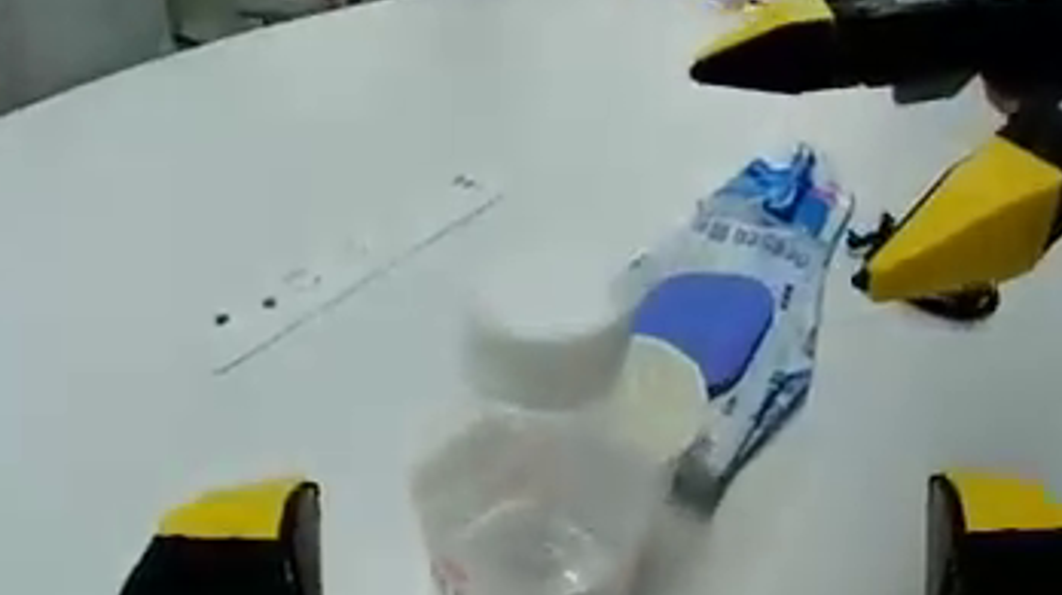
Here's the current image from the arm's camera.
What width must the gripper clear to close on the white cap? Use millimetres. Answer in JSON.

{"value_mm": 29}

How far into the scene is the white cap, counting from the camera? Use millimetres. Answer in JSON.

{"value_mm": 111}

